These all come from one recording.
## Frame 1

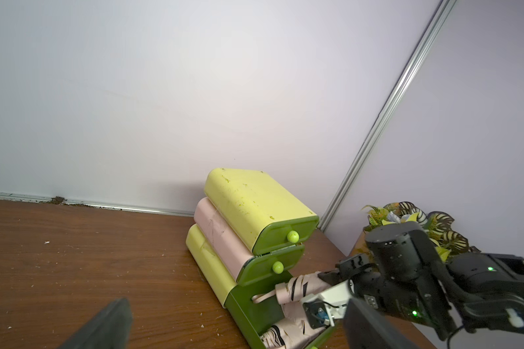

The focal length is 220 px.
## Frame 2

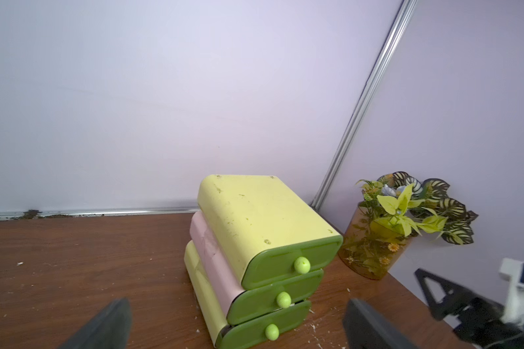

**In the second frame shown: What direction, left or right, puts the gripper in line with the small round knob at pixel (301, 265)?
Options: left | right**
right

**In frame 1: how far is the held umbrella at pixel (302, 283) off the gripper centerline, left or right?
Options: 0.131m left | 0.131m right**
0.131m right

